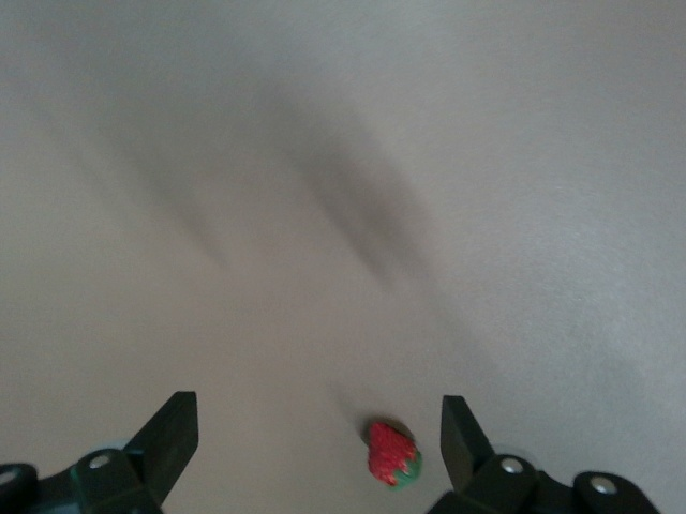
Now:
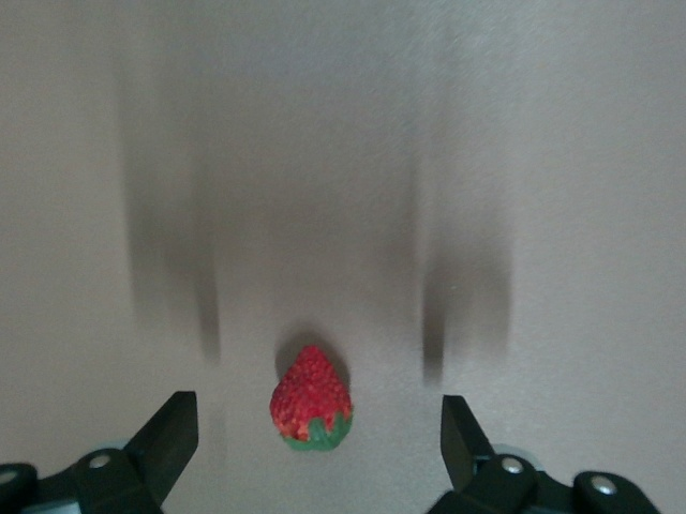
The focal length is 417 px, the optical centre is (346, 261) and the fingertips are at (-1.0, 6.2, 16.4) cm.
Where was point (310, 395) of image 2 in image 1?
[384, 457]
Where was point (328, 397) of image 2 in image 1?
[395, 453]
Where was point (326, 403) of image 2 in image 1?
[395, 457]
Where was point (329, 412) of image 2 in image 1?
[400, 462]
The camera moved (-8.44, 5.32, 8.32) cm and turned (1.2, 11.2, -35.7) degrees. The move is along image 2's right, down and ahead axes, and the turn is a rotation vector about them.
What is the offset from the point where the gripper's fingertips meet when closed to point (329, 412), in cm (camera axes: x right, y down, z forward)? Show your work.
Same point in image 1: (400, 462)
Lens distortion: small
Corrected for the turn = (400, 462) rotated by (-1.2, -11.2, 35.7) degrees = (189, 446)
Parallax in x = 189 − 329 = -140 px
Pixels from centre = 189 − 346 = -157 px
Depth = (focal length × move right − pixels from centre × move ahead) ÷ parallax = (417 × (-8.44) − (-157) × 8.32) ÷ (-140) = (-3519.48 − (-1306.24)) ÷ (-140) = -2213.24 ÷ (-140) = 15.8 cm
Right of the camera = (x − centre x) × depth ÷ focal length = (329 − 346) × 15.8 ÷ 417 = -0.6 cm
Down from the camera = (y − centre y) × depth ÷ focal length = (412 − 261) × 15.8 ÷ 417 = 5.7 cm
Offset = (right, down, depth) − fingertips = (-0.6, 5.7, 15.8) − (-1.0, 6.2, 16.4) = (0.4, -0.5, -0.6) cm
Would closing now pinch that exact spot? yes
